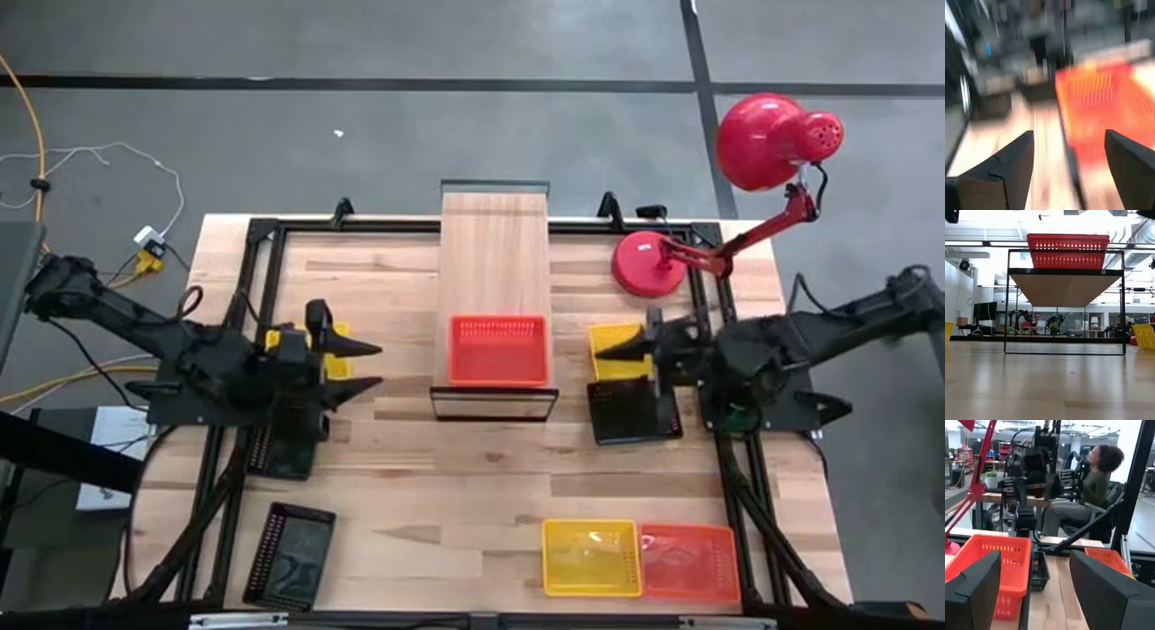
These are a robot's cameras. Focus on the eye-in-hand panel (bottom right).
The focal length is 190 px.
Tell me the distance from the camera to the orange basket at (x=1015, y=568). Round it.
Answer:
37cm
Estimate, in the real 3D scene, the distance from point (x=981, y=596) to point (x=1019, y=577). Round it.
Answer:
30cm
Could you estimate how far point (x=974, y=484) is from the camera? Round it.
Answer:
61cm
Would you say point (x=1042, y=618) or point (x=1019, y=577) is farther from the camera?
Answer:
point (x=1042, y=618)
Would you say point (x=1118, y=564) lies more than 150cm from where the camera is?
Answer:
nope
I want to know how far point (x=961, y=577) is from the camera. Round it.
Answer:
7cm
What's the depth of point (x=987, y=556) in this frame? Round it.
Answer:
9cm
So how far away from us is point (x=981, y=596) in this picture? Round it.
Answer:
6cm
